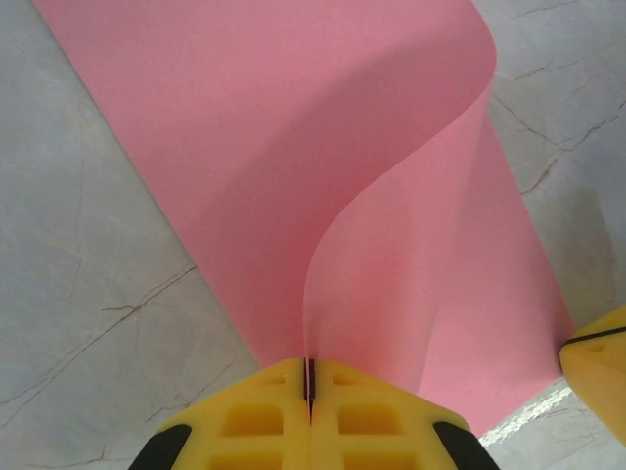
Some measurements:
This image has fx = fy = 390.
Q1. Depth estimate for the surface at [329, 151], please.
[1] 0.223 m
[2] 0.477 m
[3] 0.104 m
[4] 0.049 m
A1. 3

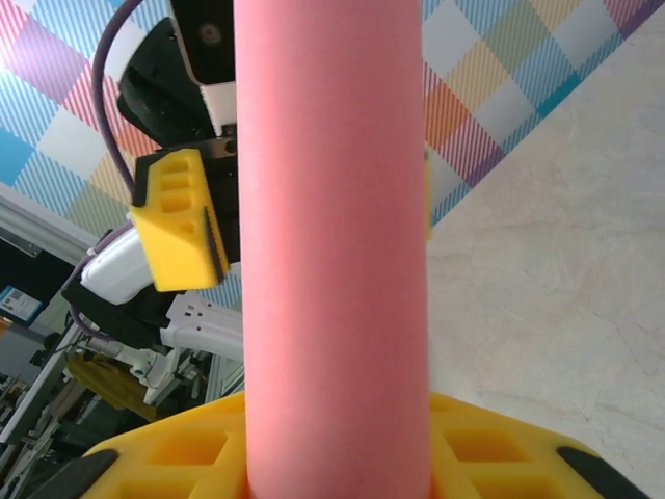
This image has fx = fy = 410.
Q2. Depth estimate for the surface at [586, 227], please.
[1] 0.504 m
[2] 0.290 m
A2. 1

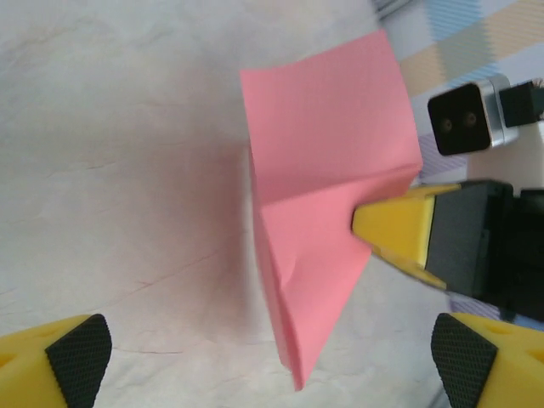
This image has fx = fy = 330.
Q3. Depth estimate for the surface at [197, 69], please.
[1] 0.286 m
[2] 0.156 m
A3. 1

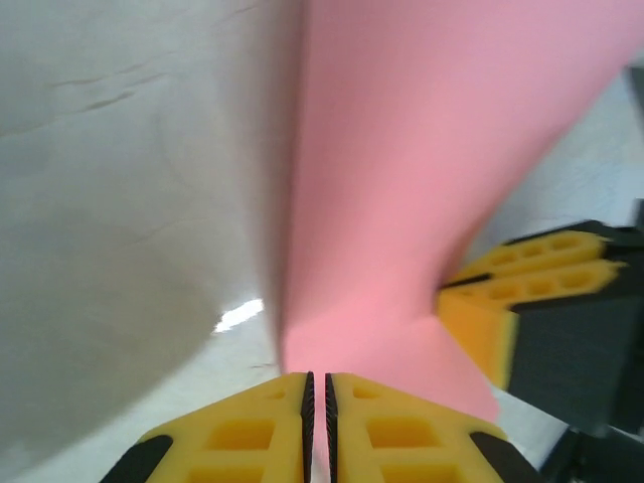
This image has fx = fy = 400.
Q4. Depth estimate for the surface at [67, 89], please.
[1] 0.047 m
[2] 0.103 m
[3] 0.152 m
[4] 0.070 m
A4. 4

